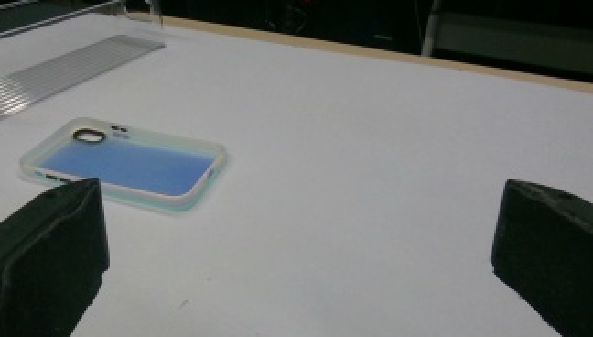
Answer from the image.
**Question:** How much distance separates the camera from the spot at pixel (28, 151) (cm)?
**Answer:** 30.9 cm

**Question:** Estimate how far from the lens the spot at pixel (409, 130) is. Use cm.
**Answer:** 35.0 cm

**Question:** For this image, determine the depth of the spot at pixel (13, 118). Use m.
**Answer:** 0.353 m

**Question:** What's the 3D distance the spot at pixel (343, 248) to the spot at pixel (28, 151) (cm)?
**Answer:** 26.5 cm

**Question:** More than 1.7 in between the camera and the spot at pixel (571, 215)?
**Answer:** Yes

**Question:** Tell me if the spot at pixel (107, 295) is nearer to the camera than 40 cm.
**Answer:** Yes

